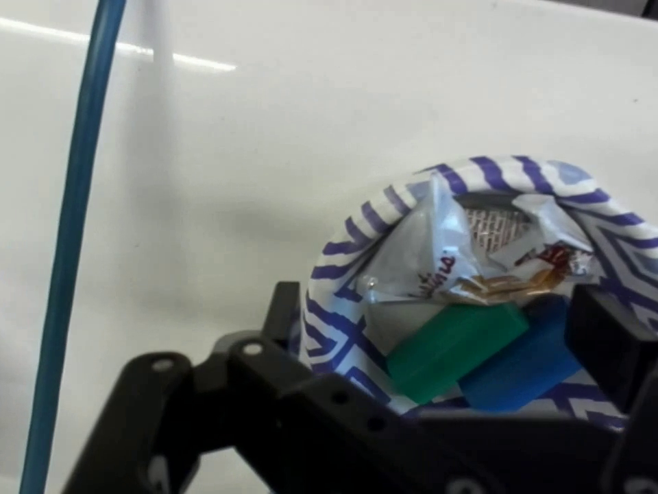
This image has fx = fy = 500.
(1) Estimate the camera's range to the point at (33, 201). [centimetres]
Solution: 24.3
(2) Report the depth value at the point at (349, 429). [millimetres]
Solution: 83
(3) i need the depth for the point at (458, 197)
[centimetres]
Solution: 18.0
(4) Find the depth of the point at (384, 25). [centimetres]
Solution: 18.8
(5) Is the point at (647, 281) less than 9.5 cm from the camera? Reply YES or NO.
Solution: NO
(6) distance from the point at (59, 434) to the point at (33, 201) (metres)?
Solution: 0.149
